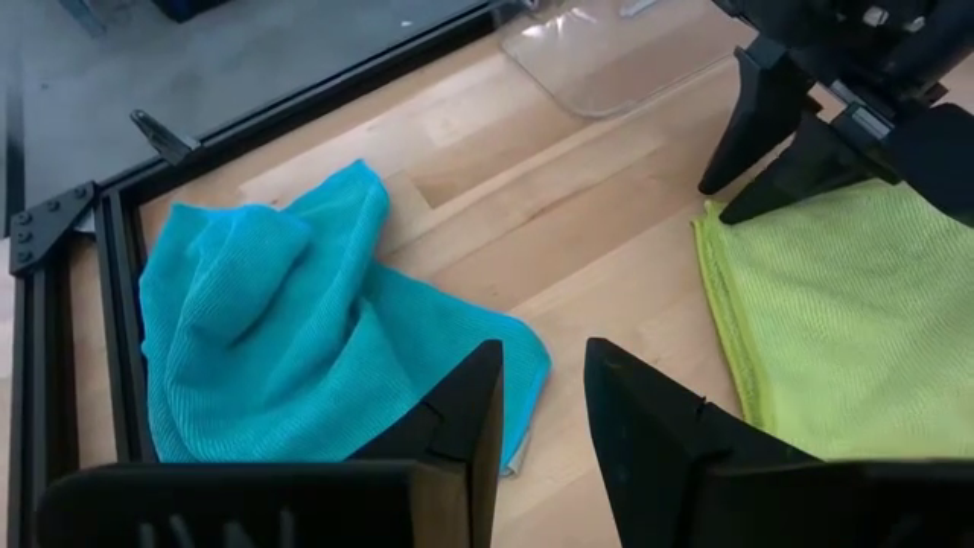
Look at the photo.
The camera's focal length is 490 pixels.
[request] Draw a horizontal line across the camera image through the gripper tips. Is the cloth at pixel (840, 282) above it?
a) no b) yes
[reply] b
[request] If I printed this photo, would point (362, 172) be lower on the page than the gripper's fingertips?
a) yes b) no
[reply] b
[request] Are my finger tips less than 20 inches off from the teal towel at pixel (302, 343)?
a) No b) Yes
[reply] b
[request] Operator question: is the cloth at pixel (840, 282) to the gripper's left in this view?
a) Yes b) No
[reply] b
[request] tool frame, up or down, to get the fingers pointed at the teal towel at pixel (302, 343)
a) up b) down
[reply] b
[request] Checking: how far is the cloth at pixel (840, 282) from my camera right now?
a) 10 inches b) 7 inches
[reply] a
